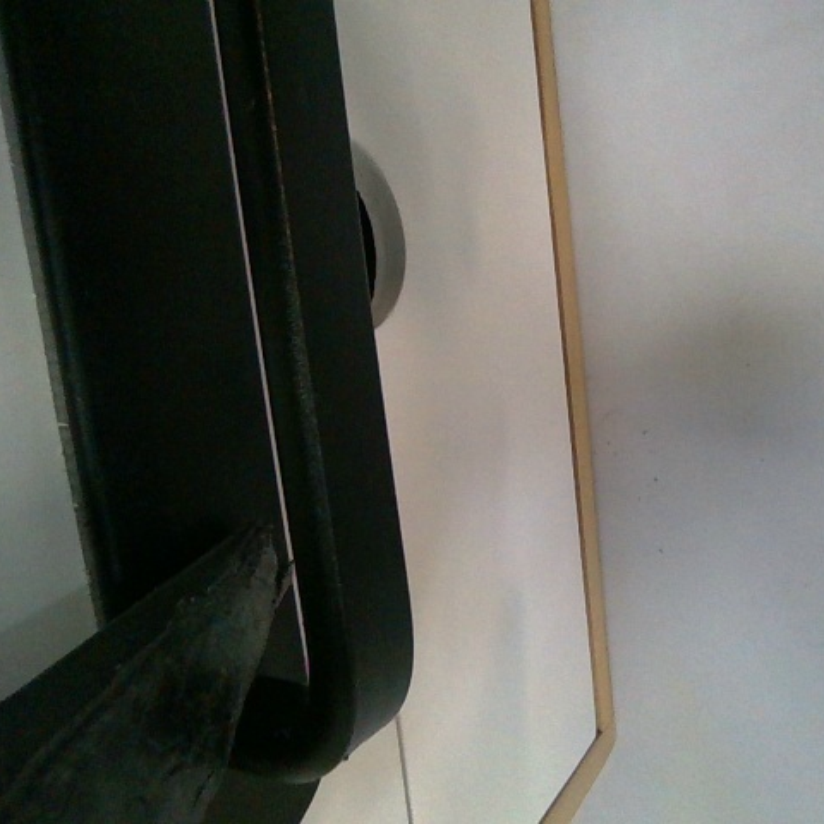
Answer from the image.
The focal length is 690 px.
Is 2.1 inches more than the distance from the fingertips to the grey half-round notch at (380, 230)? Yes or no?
no
